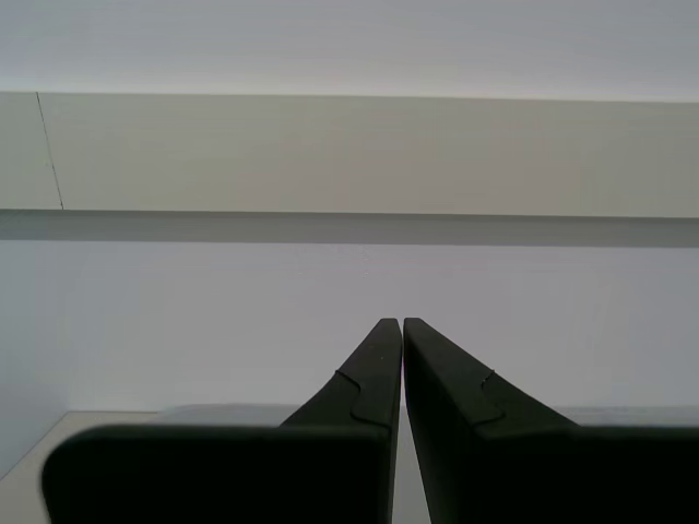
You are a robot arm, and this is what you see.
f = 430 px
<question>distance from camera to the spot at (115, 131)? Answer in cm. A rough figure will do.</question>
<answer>43</answer>
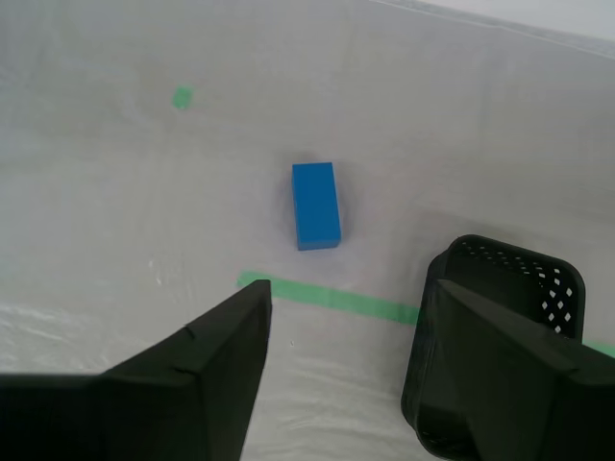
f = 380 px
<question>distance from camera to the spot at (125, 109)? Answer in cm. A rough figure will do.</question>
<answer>41</answer>
